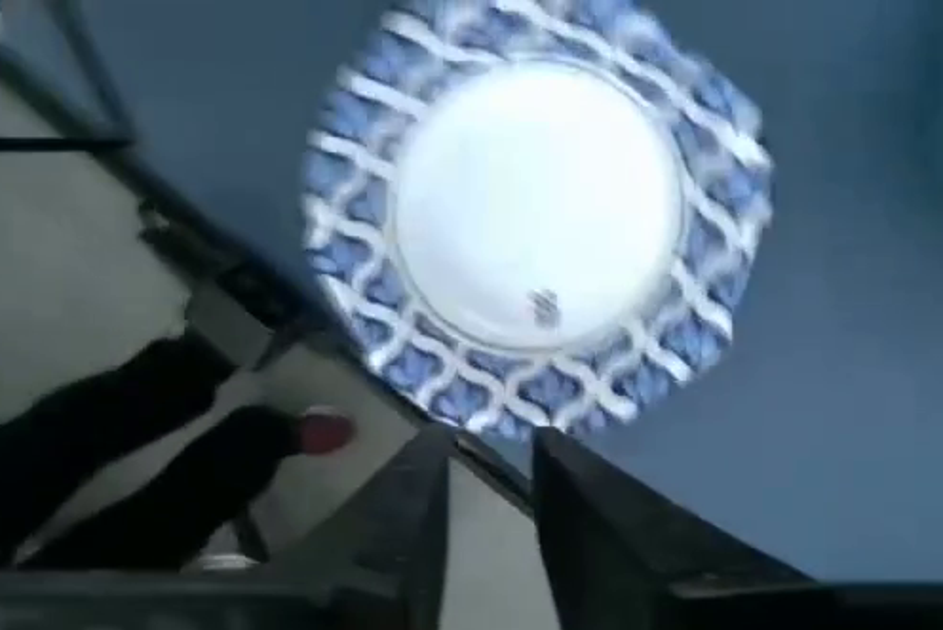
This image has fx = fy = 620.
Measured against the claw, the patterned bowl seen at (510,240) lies right.
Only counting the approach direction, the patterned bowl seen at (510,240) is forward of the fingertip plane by 177 millimeters.
